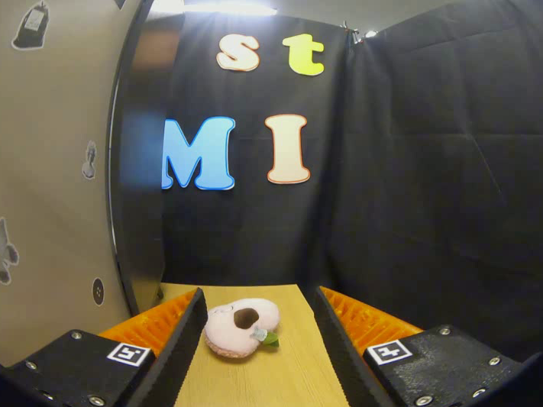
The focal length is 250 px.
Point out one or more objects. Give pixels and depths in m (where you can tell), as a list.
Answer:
- pink plush toy [239,327]: 0.432 m
- wooden table [266,390]

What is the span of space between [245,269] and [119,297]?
0.695 m

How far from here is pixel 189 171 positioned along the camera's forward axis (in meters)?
0.886

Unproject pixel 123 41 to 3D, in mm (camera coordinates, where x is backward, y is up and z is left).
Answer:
(-226, 256, 210)

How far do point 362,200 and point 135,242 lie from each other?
793 millimetres

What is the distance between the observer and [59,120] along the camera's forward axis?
0.467ft

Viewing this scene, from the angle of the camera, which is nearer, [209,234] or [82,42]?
[82,42]

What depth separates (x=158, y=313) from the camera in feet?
0.346

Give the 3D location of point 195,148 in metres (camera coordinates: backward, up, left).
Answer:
(-0.892, 0.238, 0.291)

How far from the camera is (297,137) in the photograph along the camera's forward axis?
98.7 centimetres

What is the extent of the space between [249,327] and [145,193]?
14.62 inches

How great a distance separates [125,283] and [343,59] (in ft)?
4.526

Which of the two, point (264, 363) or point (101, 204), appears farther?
point (264, 363)

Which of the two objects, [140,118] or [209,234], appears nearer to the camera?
[140,118]

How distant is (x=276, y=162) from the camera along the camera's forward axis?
0.972 m

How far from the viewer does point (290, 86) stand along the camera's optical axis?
984 millimetres

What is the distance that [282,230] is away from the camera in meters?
0.987

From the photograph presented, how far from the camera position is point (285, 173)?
0.979 meters
